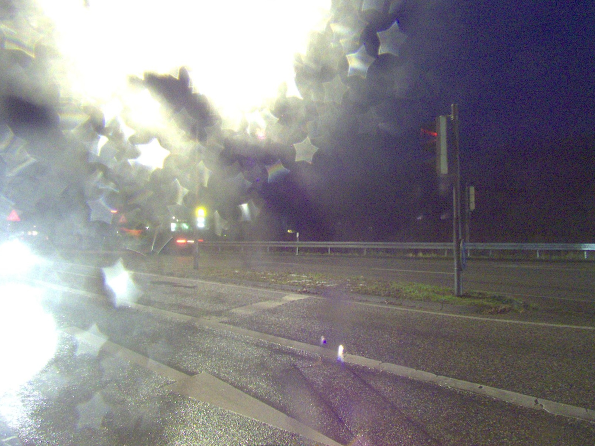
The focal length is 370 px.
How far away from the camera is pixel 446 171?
740 cm

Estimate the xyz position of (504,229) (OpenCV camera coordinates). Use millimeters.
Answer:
(12371, 377, 23199)

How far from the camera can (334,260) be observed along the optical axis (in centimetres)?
1748

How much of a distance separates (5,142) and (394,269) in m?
26.6

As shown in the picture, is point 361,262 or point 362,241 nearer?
point 361,262

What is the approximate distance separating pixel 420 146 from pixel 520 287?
13.1 feet

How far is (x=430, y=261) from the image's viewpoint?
1646cm

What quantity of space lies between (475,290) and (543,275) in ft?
16.2

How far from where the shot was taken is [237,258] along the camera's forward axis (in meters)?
19.5

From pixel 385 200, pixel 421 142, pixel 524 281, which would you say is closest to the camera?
pixel 421 142

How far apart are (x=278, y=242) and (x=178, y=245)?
26.7 feet

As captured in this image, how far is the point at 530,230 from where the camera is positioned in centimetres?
2210

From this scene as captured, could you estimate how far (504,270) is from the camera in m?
12.2

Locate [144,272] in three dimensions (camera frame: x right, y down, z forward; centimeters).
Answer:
(-519, 163, 1228)

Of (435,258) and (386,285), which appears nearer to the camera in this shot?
(386,285)

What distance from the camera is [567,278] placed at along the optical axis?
10.5 metres

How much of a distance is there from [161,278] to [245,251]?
1381 centimetres

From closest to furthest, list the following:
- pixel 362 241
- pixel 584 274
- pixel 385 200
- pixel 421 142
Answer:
pixel 421 142, pixel 584 274, pixel 362 241, pixel 385 200

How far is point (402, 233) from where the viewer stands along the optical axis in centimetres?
2499

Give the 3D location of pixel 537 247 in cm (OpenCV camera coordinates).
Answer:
(1122, 111, 1822)

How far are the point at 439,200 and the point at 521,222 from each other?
1700 inches

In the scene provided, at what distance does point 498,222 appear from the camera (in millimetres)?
23229

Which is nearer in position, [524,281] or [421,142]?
[421,142]
